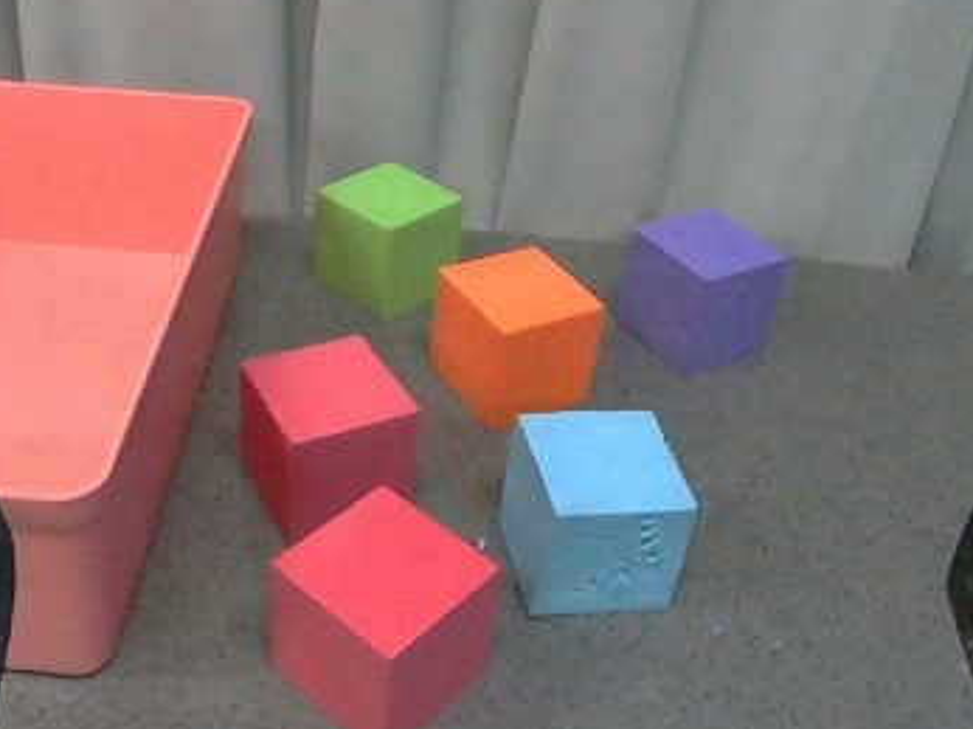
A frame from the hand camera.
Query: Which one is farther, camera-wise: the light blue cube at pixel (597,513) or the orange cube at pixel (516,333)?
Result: orange cube
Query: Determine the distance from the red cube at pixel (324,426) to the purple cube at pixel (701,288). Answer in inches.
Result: 9.3
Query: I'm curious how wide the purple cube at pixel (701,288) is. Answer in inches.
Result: 3.2
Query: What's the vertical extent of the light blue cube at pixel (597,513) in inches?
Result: 2.4
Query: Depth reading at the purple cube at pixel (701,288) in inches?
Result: 23.1
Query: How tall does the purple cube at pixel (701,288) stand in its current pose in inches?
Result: 2.5
